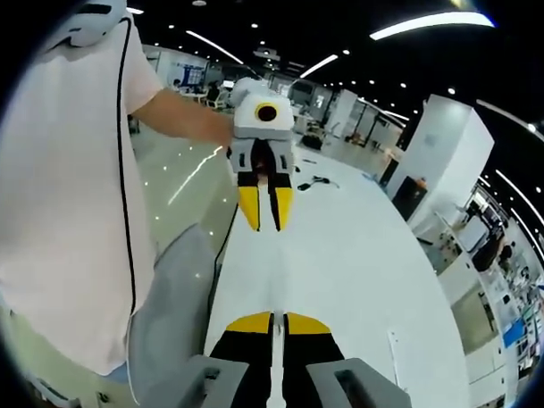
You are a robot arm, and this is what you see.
How far does the table at x=366, y=261 lie from the point of view of this shot?
A) 18.8 in
B) 28.2 in
B
Tell me the distance from the viewpoint to the bag at x=276, y=283.
A) 20.9 in
B) 9.9 in
A
Give me the range from the camera to the spot at x=155, y=198.
A) 32.9 in
B) 77.5 in
C) 50.5 in
D) 118.8 in
B
How far is the spot at x=213, y=173 from me, looking through this camera?
A) 108.0 in
B) 54.3 in
A
If you stretched a string from the chair at x=173, y=296 straight to the bag at x=276, y=283, how long would it be?
A) 5.9 in
B) 51.4 in
C) 25.0 in
D) 12.2 in
D
hey which is further back, the spot at x=352, y=160 or the chair at x=173, y=296
A) the spot at x=352, y=160
B) the chair at x=173, y=296
A
